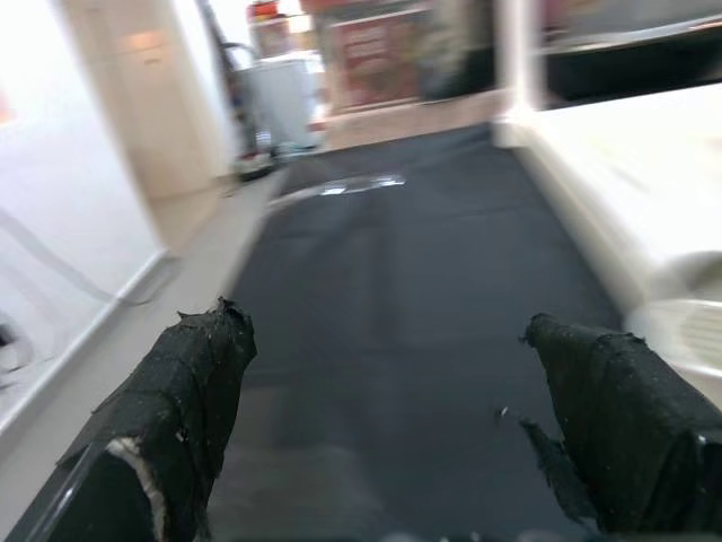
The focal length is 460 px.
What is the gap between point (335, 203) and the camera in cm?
59.6

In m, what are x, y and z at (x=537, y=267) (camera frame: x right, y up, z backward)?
(0.142, 0.006, -0.382)

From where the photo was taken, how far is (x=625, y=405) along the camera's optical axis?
0.07m

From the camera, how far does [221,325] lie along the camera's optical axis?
0.09 m

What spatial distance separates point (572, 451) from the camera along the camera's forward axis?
0.283 feet

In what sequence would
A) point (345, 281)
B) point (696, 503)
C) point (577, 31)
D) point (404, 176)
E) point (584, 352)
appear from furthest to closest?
point (577, 31), point (404, 176), point (345, 281), point (584, 352), point (696, 503)

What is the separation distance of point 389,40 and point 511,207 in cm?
77.2

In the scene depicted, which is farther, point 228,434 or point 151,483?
point 228,434

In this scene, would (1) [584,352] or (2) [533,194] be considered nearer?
(1) [584,352]

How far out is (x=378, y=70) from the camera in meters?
1.12

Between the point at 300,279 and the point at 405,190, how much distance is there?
0.23 metres

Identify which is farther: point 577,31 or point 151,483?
point 577,31

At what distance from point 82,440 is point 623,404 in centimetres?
7.6

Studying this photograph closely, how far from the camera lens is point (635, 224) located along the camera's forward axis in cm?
34.6

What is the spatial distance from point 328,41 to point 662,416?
1.19 m

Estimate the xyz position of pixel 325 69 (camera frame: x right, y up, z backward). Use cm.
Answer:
(-9.6, 50.2, -113.4)

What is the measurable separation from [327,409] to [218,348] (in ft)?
0.69

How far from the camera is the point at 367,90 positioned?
1.15 meters

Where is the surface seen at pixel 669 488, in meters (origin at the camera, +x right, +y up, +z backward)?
(0.041, -0.029, -0.063)

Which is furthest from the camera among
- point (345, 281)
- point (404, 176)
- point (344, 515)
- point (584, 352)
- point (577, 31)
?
point (577, 31)

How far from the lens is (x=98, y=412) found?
63 mm

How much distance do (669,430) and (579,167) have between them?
1.594 feet

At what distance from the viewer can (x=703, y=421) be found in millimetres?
61
